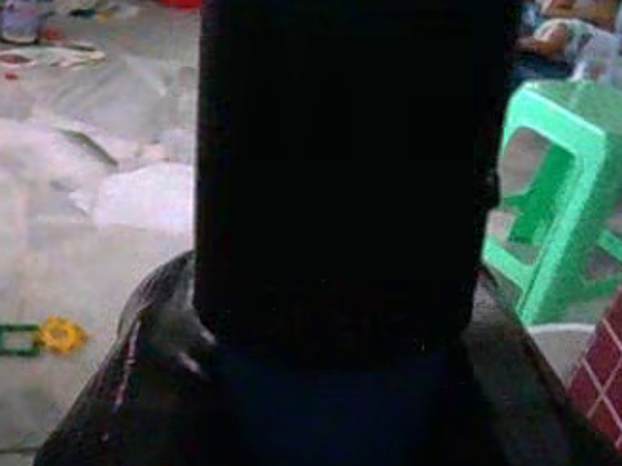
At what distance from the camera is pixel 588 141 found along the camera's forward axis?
54.89 inches

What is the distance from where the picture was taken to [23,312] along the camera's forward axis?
1.273 meters

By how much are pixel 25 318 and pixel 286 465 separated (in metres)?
1.291

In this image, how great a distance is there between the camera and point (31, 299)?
51.40 inches

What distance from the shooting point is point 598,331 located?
0.803 m

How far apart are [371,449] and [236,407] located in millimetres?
13

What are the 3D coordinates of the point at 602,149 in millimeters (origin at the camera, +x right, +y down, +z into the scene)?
(491, -142, 1377)

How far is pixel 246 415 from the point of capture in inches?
2.50

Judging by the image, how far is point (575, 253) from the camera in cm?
143.8

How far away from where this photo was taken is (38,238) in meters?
1.460

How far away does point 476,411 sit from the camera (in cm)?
6.9

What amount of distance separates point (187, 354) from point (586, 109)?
150.2cm

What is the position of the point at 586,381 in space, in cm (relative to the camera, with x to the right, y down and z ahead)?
(27.4, 14.9, 80.8)

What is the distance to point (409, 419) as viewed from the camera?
6.9 cm

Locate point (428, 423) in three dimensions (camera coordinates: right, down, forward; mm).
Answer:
(11, 17, 72)
